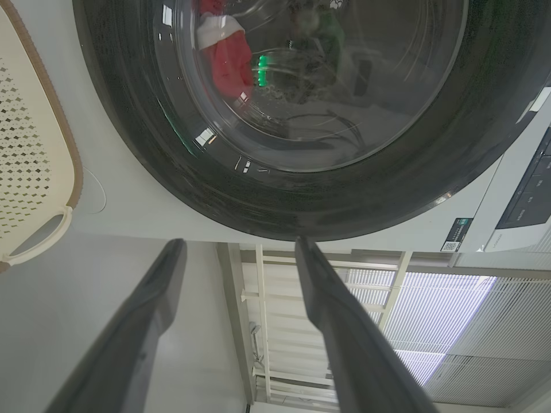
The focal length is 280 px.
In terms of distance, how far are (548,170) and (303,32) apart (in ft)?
1.148

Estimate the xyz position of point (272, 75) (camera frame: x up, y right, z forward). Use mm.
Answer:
(185, -4, 389)

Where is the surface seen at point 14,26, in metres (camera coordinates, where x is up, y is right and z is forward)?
(0.208, -0.298, 0.266)

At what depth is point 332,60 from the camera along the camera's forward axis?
1.167 feet

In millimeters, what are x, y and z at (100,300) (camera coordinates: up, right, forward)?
(-230, -421, 628)

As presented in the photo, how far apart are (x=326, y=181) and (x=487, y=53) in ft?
0.656

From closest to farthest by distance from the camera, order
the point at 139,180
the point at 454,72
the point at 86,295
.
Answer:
the point at 454,72 < the point at 139,180 < the point at 86,295

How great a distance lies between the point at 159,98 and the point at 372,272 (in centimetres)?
143.2

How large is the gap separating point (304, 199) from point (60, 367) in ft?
1.931

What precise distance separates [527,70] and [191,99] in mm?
343

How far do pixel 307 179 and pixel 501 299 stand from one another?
1838 millimetres

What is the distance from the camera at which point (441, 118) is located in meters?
0.318

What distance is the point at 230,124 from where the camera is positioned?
1.245ft

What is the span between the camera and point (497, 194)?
1.285 ft

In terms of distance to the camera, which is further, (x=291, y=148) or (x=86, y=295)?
(x=86, y=295)

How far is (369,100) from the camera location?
0.359 metres

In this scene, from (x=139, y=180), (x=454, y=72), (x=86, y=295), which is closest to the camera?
(x=454, y=72)

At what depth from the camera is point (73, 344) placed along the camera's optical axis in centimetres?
54.3

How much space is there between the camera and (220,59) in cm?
37.4

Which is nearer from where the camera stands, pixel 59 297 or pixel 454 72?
pixel 454 72

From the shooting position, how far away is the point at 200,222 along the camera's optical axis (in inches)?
17.95

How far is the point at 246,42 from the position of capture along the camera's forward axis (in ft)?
1.232

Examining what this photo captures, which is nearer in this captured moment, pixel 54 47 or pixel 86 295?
pixel 54 47
